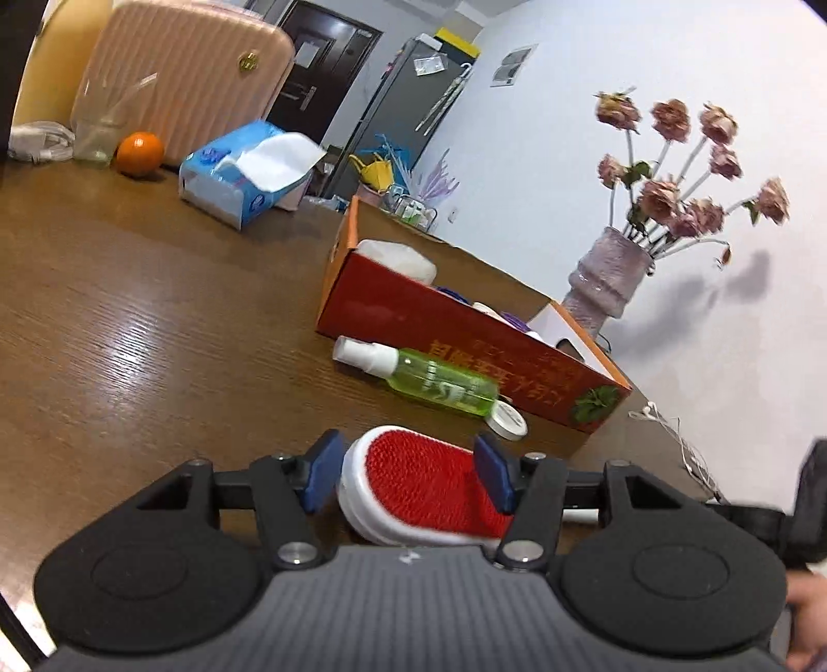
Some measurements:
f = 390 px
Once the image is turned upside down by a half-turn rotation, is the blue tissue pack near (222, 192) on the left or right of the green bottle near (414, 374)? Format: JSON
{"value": "right"}
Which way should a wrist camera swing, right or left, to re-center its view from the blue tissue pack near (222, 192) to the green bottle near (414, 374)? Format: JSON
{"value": "right"}
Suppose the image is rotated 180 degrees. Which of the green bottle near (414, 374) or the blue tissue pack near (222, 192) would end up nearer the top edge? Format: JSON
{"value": "the green bottle"}
